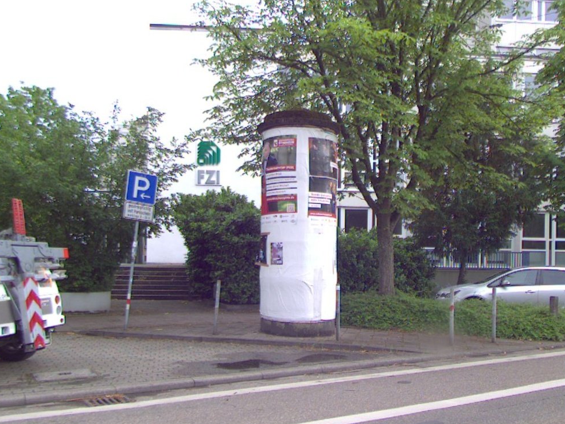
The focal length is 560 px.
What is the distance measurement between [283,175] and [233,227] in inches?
233

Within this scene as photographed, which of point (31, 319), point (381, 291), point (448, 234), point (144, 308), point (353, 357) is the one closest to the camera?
point (31, 319)

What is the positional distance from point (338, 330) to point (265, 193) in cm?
298

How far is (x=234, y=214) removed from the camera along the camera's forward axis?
16295 millimetres

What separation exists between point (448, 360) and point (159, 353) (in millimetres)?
4590

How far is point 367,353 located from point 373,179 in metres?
5.38

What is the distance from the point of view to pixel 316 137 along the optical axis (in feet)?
36.1

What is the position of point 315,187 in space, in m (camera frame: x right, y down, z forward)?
(0.63, -0.44, 10.85)

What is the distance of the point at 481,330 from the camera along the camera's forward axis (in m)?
11.5

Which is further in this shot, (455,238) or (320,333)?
(455,238)

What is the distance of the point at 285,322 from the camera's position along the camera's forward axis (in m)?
10.7

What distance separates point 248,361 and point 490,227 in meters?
9.79

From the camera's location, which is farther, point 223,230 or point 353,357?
point 223,230

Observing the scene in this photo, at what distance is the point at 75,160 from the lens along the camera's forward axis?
1236 centimetres

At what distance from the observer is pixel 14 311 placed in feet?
23.7

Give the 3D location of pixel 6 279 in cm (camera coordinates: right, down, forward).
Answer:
(-359, 85, 737)

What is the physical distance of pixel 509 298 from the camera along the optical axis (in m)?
14.0

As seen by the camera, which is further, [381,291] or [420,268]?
[420,268]

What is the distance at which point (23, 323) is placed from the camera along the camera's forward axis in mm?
7022

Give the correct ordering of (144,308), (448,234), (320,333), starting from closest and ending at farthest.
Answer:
(320,333) → (144,308) → (448,234)

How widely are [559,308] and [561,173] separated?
9265 mm

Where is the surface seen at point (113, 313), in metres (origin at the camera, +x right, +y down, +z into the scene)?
(-3.98, 2.30, 13.24)

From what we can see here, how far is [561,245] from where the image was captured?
29366mm
